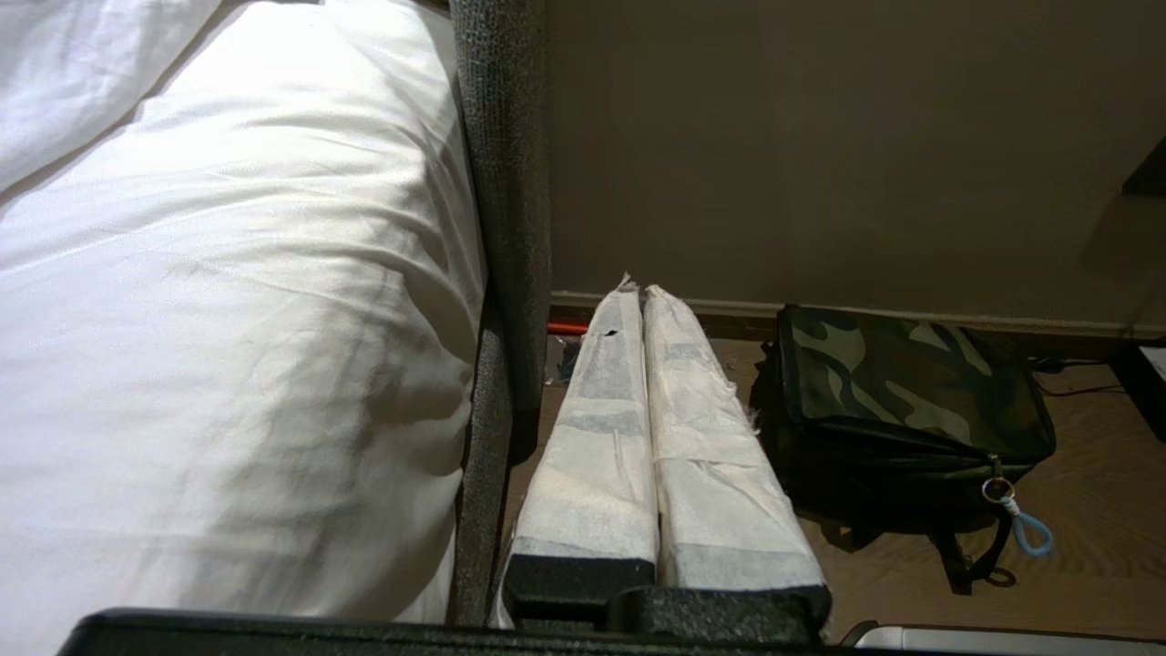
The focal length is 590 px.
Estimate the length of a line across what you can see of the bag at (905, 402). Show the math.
Real size ≈ 29.2 cm
Endpoints: (845, 525), (944, 326)
Size in the image = √((944 − 845)² + (525 − 326)²) = 222 px
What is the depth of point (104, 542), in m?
0.180
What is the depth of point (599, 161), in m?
0.766
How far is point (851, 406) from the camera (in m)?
0.690
